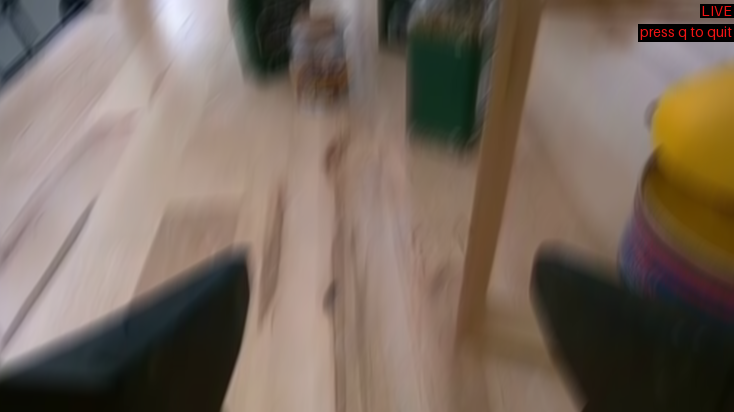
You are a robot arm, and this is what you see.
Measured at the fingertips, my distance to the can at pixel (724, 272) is 5.1 inches.
